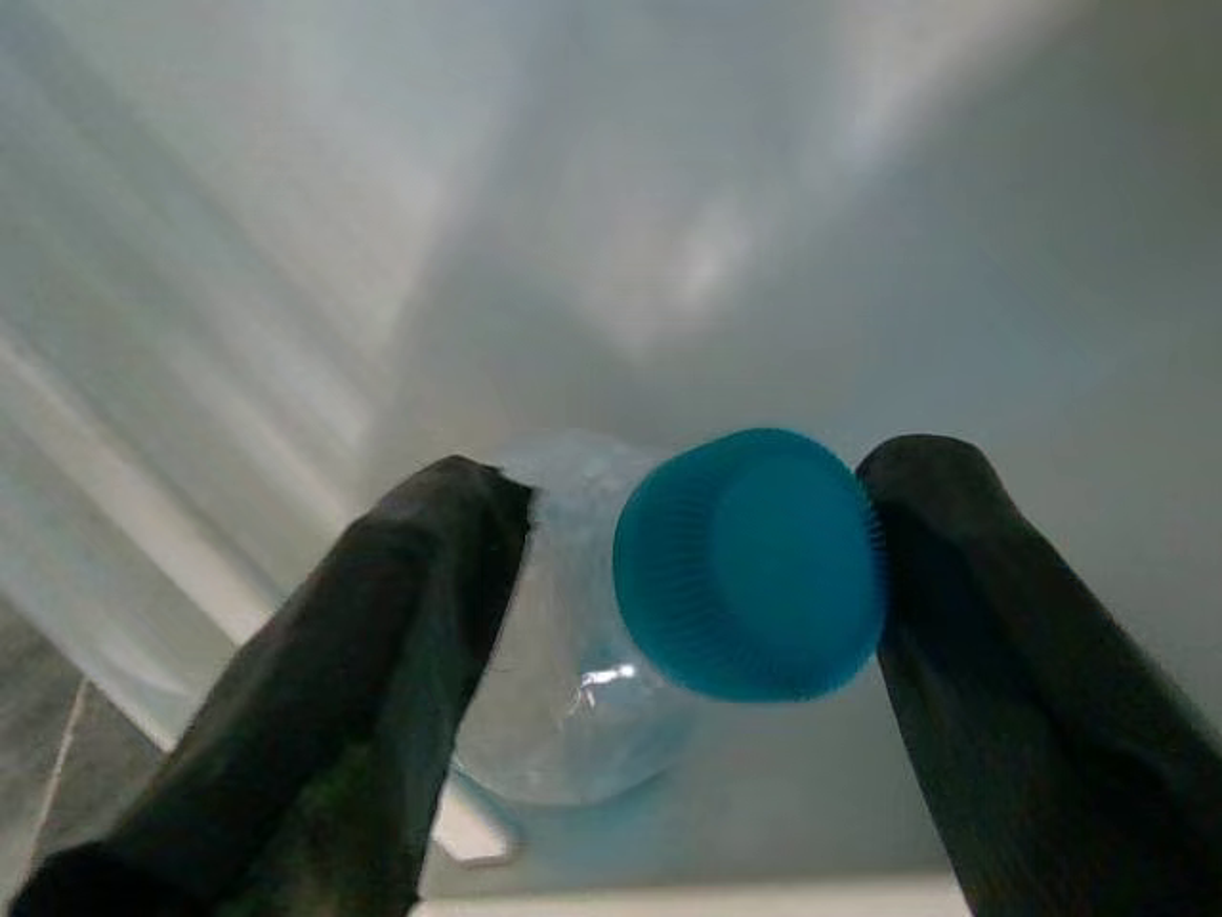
the ribbed blue cap real width ... 28 mm
point-to-point distance the bottle at (715, 572)–the ribbed blue cap at (749, 545) ... 5 mm
